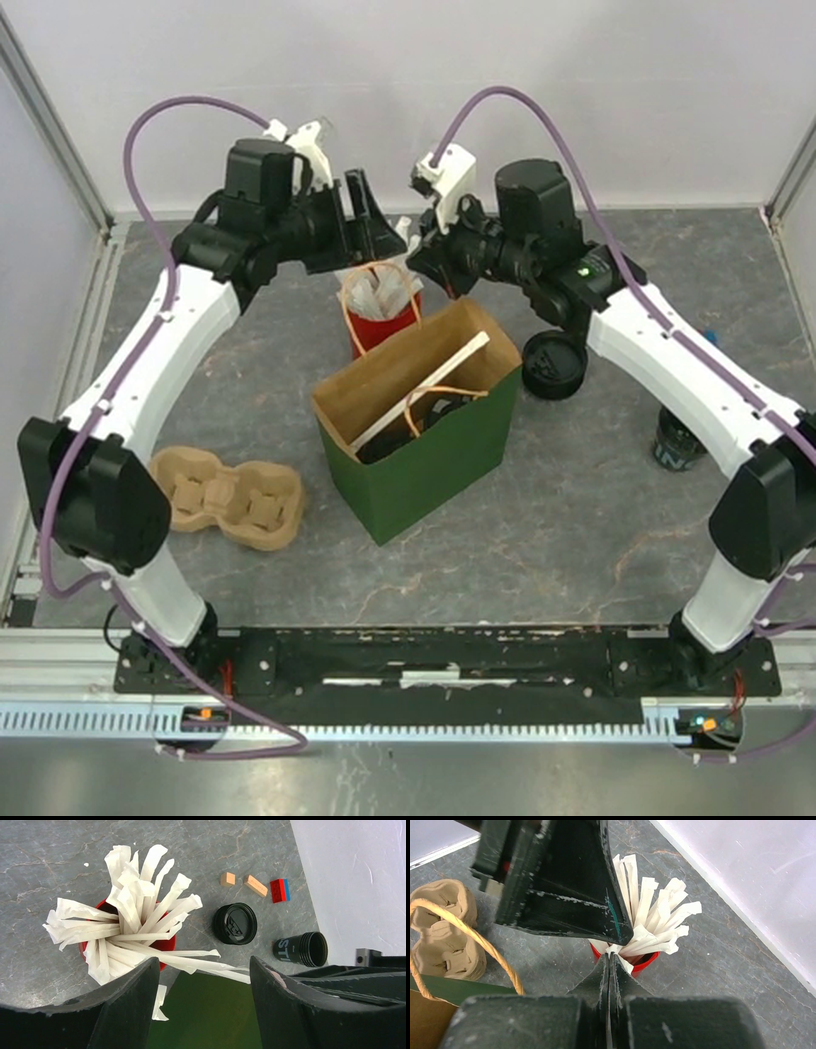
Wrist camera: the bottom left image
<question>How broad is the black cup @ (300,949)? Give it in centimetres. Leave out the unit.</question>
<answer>7.4</answer>
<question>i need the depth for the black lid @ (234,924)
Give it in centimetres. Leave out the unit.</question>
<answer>45.1</answer>
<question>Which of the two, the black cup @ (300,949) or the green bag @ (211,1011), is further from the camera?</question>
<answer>black cup</answer>
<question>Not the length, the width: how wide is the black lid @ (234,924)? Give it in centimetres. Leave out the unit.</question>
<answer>10.3</answer>
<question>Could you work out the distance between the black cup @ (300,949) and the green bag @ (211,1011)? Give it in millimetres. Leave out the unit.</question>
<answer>317</answer>
